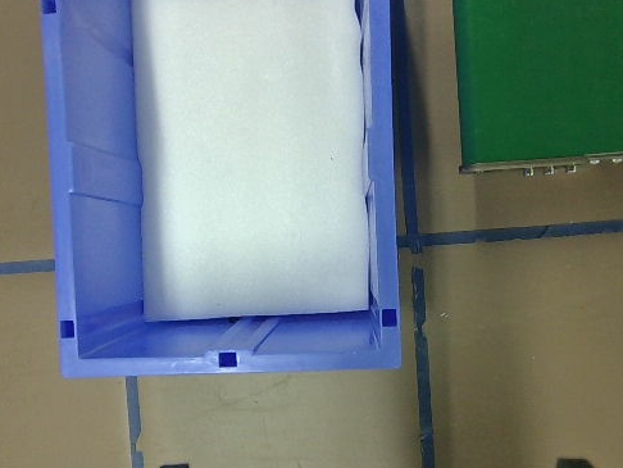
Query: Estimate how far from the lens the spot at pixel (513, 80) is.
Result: 39.5 cm
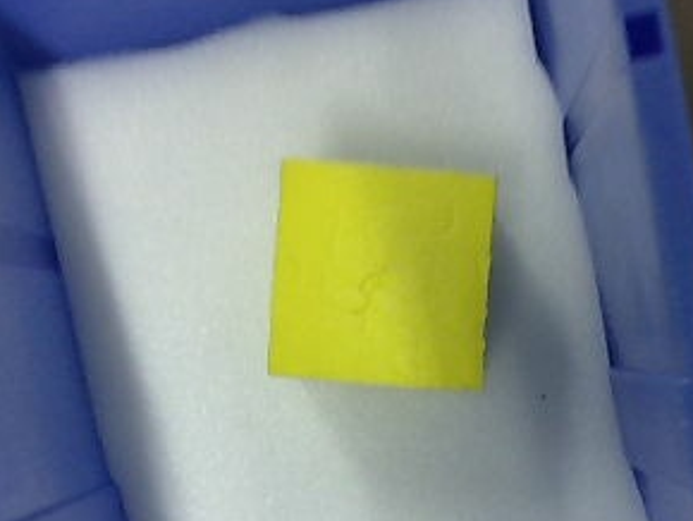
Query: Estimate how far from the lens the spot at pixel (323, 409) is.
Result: 36.9 cm
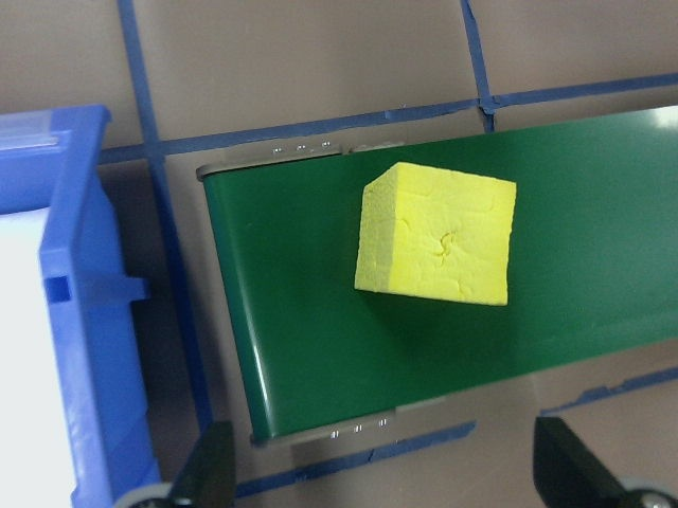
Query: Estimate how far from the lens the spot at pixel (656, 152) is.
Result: 30.7 cm
